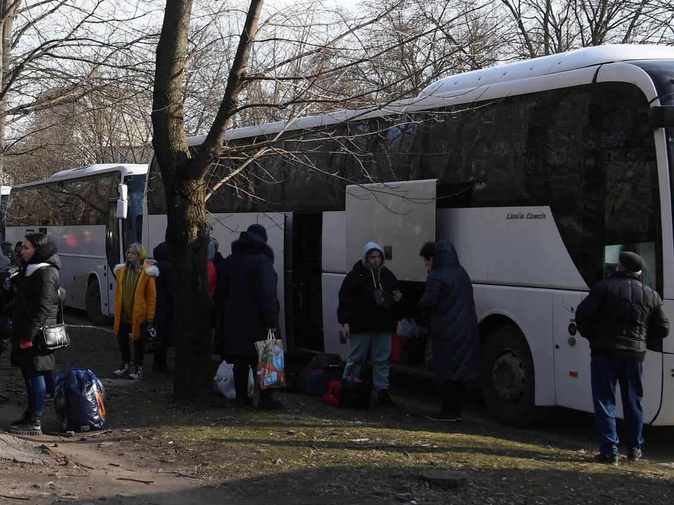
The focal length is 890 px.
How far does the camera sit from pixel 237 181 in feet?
41.1

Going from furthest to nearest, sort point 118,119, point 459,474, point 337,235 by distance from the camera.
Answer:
point 118,119 → point 337,235 → point 459,474

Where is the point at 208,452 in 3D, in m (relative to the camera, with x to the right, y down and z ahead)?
(-1.05, 1.63, 7.25)

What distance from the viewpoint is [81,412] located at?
817 centimetres

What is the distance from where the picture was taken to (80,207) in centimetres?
2107

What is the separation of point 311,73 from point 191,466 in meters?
3.88

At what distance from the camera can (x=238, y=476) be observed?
6.50 metres

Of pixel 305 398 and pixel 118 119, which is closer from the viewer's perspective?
pixel 305 398

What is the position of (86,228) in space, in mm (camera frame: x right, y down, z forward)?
(-5800, -545, 20670)

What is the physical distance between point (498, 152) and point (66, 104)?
9.69 metres

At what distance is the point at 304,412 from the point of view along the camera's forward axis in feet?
29.4

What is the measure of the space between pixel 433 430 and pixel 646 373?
6.57 ft

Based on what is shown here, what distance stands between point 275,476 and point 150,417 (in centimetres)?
264

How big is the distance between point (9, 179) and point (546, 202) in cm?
4003

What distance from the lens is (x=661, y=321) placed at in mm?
7077

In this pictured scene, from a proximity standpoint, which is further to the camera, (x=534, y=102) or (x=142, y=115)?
(x=142, y=115)

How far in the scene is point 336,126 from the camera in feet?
38.3

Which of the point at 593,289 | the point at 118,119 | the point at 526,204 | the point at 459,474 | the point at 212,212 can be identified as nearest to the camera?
the point at 459,474

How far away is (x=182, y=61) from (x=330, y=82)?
5.09 ft

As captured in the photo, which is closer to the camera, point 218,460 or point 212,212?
point 218,460

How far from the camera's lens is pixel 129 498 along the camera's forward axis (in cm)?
595

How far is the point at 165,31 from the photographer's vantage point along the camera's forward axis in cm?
911

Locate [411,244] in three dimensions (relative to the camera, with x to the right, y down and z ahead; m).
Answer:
(0.86, -0.10, 10.26)
